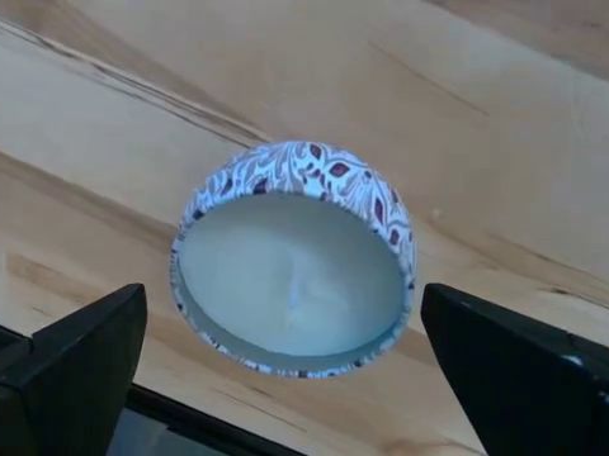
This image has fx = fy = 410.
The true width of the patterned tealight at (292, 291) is 58 millimetres.
